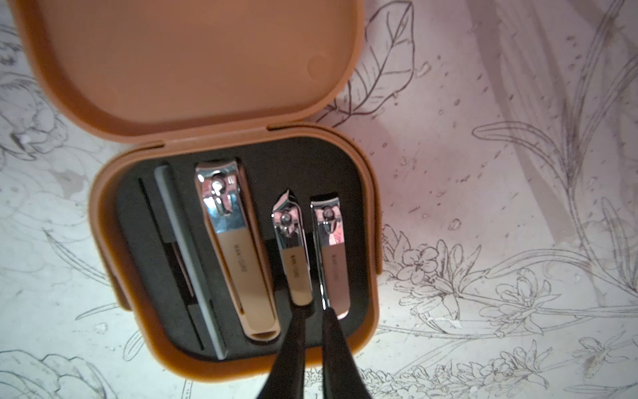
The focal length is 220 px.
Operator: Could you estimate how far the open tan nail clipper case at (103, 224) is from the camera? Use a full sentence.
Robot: The distance between the lens and the open tan nail clipper case at (103, 224) is 8.4 centimetres.
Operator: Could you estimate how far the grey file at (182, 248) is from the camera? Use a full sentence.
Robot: The distance between the lens and the grey file at (182, 248) is 9.1 centimetres.
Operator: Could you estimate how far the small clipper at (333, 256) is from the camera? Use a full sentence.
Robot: The distance between the lens and the small clipper at (333, 256) is 9.6 centimetres.
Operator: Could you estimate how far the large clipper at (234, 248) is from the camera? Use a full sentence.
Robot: The distance between the lens and the large clipper at (234, 248) is 9.0 centimetres.
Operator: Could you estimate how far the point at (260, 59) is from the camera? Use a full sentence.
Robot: The distance between the lens and the point at (260, 59) is 8.2 centimetres.
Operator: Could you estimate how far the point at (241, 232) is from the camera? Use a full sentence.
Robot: The distance between the lens and the point at (241, 232) is 8.8 centimetres.
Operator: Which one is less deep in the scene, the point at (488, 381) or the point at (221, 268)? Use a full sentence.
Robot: Of the point at (488, 381) and the point at (221, 268), the lower depth value goes to the point at (221, 268).
